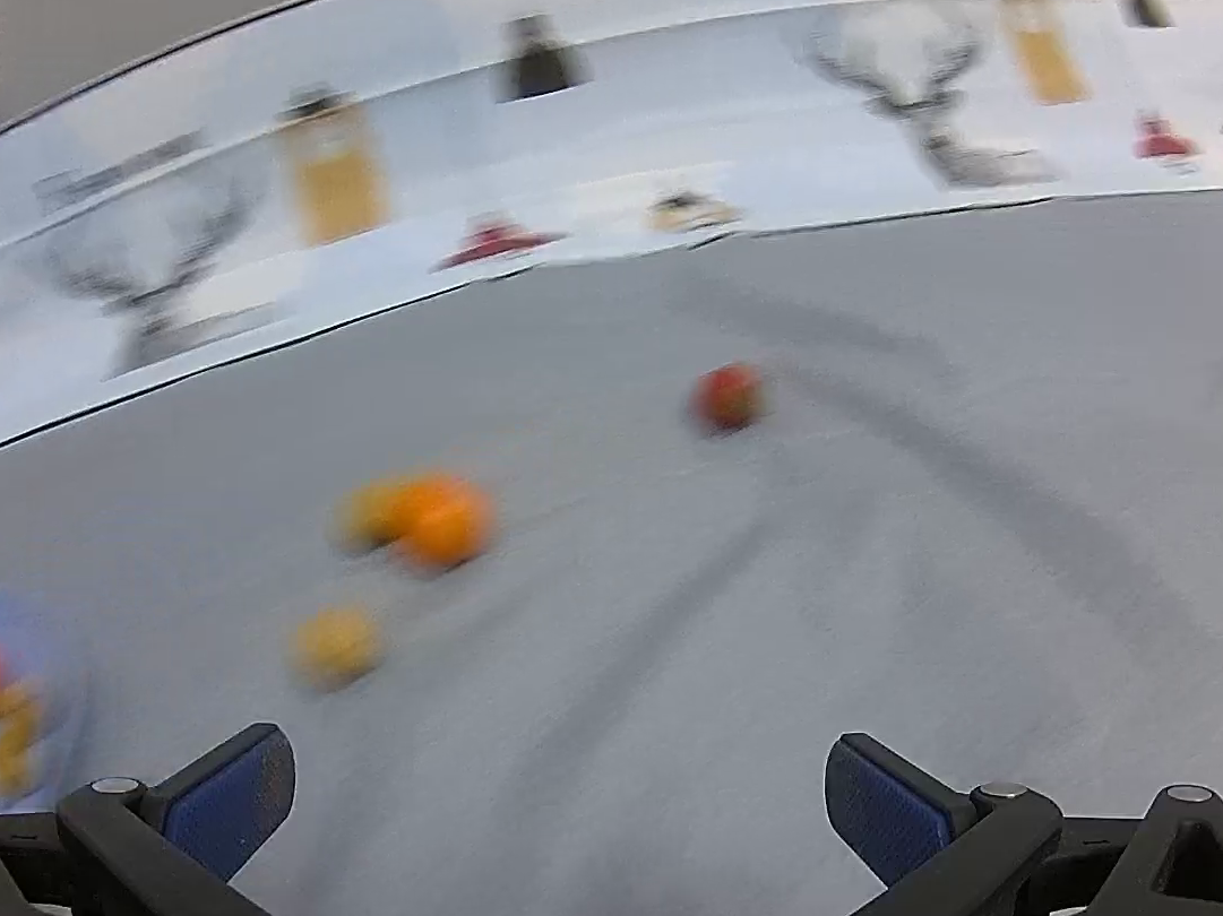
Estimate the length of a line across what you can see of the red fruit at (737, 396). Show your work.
Actual span ≈ 3.2 cm
Opposite edges: (695, 396), (764, 396)
Span in pixels = 764 − 695 = 69 px
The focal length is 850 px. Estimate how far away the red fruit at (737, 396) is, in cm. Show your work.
Depth = focal length × actual span ÷ span in pixels = 850 × 3.2 ÷ 69 = 39.4 cm
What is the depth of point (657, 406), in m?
0.399
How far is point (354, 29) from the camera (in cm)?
52.1
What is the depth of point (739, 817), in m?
0.238
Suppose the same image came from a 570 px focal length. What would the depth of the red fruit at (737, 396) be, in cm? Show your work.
Depth = focal length × actual span ÷ span in pixels = 570 × 3.2 ÷ 69 = 26.4 cm
